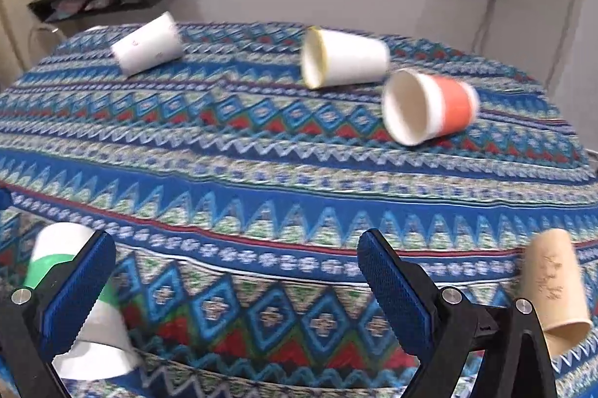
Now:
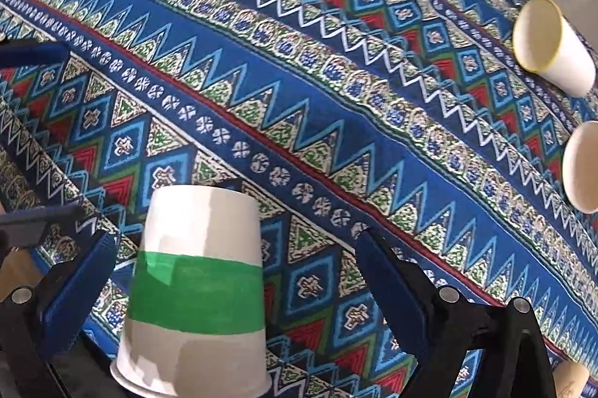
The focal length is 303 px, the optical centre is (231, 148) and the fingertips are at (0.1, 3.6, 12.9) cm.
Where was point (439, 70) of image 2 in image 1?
[233, 127]
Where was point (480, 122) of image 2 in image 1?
[278, 143]
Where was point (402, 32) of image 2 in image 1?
[198, 116]
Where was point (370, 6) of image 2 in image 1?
[176, 111]
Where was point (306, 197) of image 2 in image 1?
[144, 237]
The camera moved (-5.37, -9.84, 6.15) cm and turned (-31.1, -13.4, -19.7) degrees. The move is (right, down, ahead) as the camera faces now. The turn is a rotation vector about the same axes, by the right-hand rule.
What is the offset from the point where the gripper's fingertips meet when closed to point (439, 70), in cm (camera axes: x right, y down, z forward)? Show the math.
Match in image 1: (233, 127)
Lens distortion: too large to triangulate
Depth ≈ 17.8 cm
Right of the camera ≈ 15.3 cm
Down from the camera ≈ -5.7 cm
From the fingertips = (right, down, depth) - fingertips = (15.3, -5.7, 17.8) - (0.1, 3.6, 12.9) = (15.2, -9.3, 4.9) cm
If I closed now, would that point be between the fingertips? no
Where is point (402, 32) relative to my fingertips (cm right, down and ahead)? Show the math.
Match in image 1: (198, 116)
Lens distortion: too large to triangulate
Depth ≈ 18.9 cm
Right of the camera ≈ 12.8 cm
Down from the camera ≈ -8.7 cm
From the fingertips = (right, down, depth) - fingertips = (12.8, -8.7, 18.9) - (0.1, 3.6, 12.9) = (12.7, -12.3, 6.0) cm
If I closed now, would that point be between the fingertips? no
